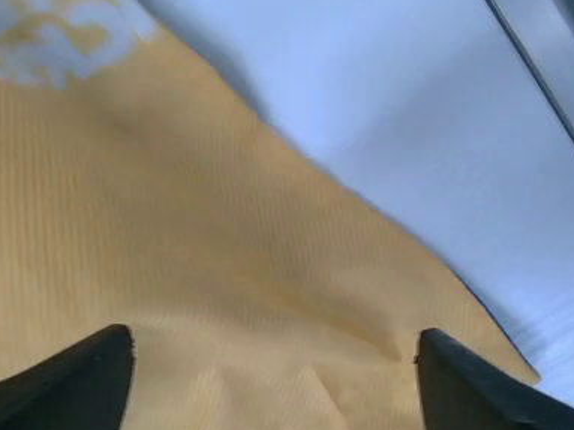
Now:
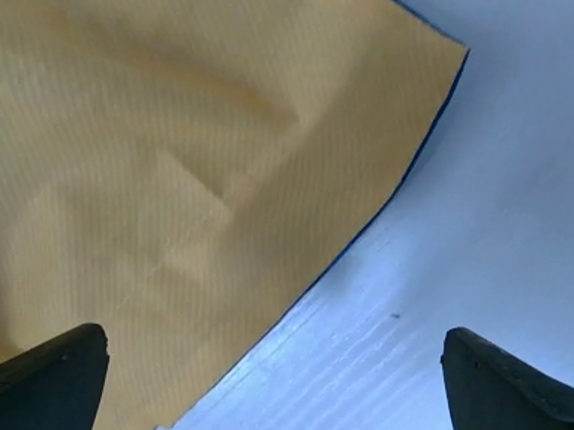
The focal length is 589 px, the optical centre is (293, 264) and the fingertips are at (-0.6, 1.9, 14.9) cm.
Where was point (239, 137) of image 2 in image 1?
[363, 366]
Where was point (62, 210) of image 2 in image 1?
[219, 388]
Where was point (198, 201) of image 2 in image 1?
[320, 404]
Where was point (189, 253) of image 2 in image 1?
out of view
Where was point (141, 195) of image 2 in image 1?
[279, 390]
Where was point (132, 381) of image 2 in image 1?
out of view
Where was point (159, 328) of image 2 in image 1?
out of view
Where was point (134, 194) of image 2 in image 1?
[274, 388]
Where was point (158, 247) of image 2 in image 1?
[278, 429]
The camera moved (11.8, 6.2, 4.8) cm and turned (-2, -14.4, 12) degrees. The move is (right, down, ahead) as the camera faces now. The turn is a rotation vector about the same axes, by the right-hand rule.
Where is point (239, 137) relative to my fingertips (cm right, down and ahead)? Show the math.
In image 1: (363, 366)
Lens distortion: small
With the camera's turn undone = (363, 366) rotated by (2, 14.4, -12) degrees = (539, 317)
Disparity in x = 539 - 239 = 300 px
Pixels from centre = 539 - 293 = 246 px
Depth = (focal length * move right - pixels from centre * move ahead) / disparity = (589 * 11.8 - 246 * 4.8) / 300 = (6950.2 - 1180.8) / 300 = 5769.4 / 300 = 19.2 cm
Right of the camera = (x - centre x) * depth / focal length = (239 - 293) * 19.2 / 589 = -1.8 cm
Down from the camera = (y - centre y) * depth / focal length = (137 - 264) * 19.2 / 589 = -4.1 cm
From the fingertips = (right, down, depth) - fingertips = (-1.8, -4.1, 19.2) - (-0.6, 1.9, 14.9) = (-1.2, -6.0, 4.3) cm
Is that point where the fingertips would close? no
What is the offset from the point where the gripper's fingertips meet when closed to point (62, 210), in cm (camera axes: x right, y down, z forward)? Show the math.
In image 1: (219, 388)
Lens distortion: small
With the camera's turn undone = (219, 388) rotated by (2, 14.4, -12) degrees = (392, 364)
Disparity in x = 392 - 62 = 330 px
Pixels from centre = 392 - 293 = 99 px
Depth = (focal length * move right - pixels from centre * move ahead) / disparity = (589 * 11.8 - 99 * 4.8) / 330 = (6950.2 - 475.2) / 330 = 6475 / 330 = 19.6 cm
Right of the camera = (x - centre x) * depth / focal length = (62 - 293) * 19.6 / 589 = -7.7 cm
Down from the camera = (y - centre y) * depth / focal length = (210 - 264) * 19.6 / 589 = -1.8 cm
From the fingertips = (right, down, depth) - fingertips = (-7.7, -1.8, 19.6) - (-0.6, 1.9, 14.9) = (-7.1, -3.7, 4.7) cm
Is that point where the fingertips would close? no
